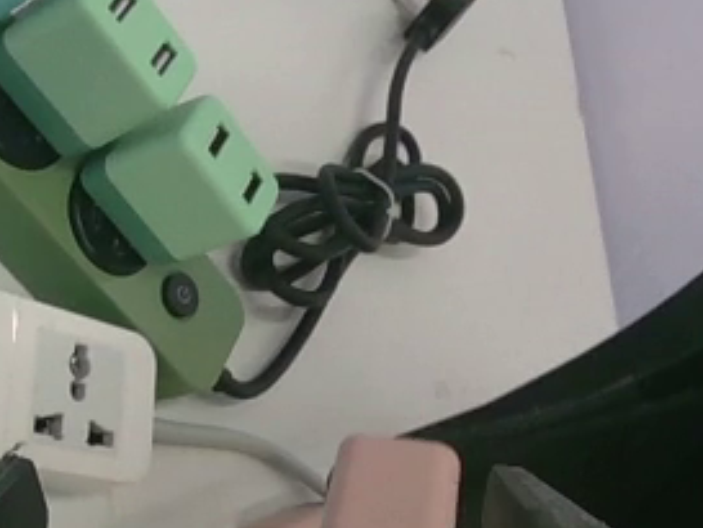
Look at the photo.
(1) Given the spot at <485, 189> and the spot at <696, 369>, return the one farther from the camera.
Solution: spot at <485, 189>
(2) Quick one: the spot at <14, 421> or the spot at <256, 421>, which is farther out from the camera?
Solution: spot at <256, 421>
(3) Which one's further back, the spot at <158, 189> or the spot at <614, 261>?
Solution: spot at <614, 261>
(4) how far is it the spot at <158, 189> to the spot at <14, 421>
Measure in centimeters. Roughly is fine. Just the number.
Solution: 8
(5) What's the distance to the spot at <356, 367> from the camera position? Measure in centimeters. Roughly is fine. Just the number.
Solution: 47
